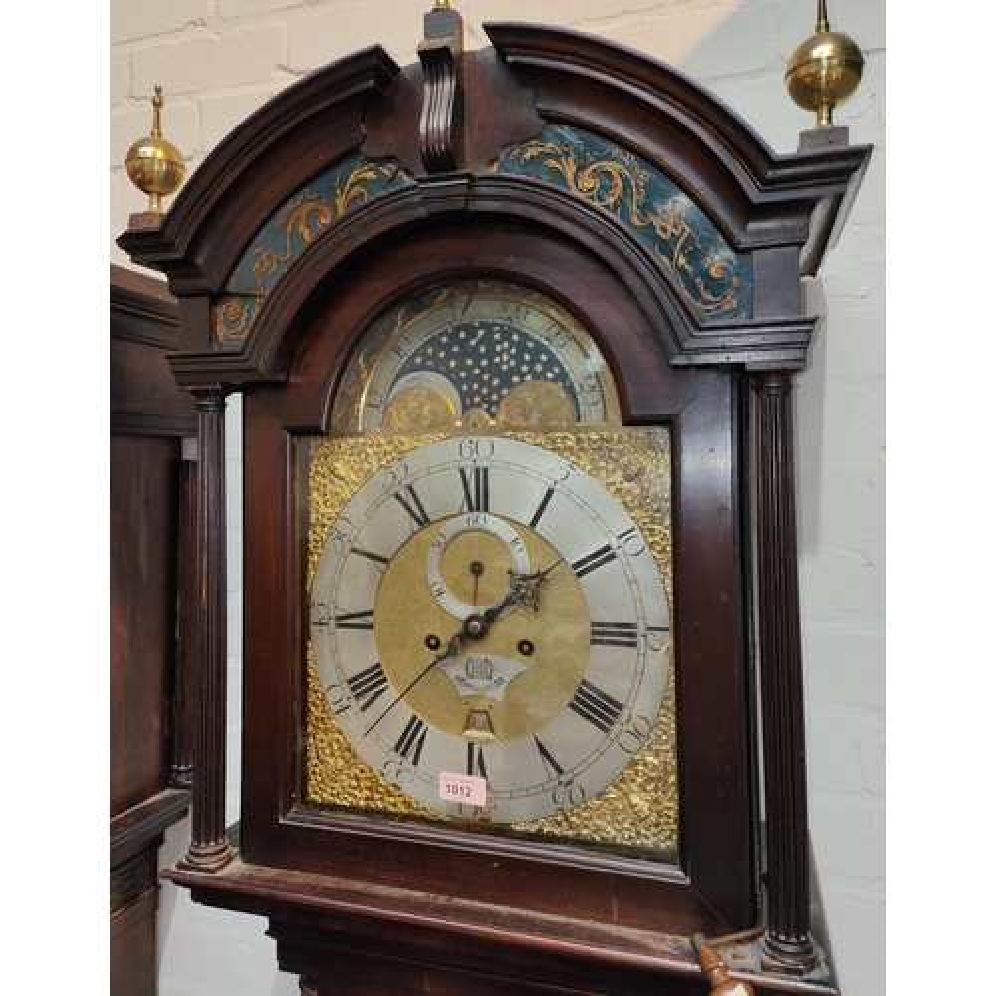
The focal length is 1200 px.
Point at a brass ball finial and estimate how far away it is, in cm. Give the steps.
Location: (156, 160)
Opposite edges: (156, 84), (158, 214)
Size in pixels = √((158 − 156)² + (214 − 84)²) = 130 px
Actual size ≈ 11.8 cm
Distance = focal length × actual size / size in pixels = 1200 × 11.8 / 130 = 108.9 cm
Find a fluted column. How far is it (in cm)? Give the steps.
Location: (781, 672)
Opposite edges: (773, 373), (789, 963)
Size in pixels = √((789 − 773)² + (963 − 373)²) = 590 px
Actual size ≈ 46.9 cm
Distance = focal length × actual size / size in pixels = 1200 × 46.9 / 590 = 95.4 cm
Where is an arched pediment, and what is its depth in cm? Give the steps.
Location: (514, 168)
Opposite edges: (120, 240), (843, 192)
Size in pixels = √((843 − 120)² + (240 − 192)²) = 725 px
Actual size ≈ 60.1 cm
Distance = focal length × actual size / size in pixels = 1200 × 60.1 / 725 = 99.5 cm
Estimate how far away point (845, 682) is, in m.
1.21
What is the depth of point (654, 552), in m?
1.00
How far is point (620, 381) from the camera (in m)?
1.00
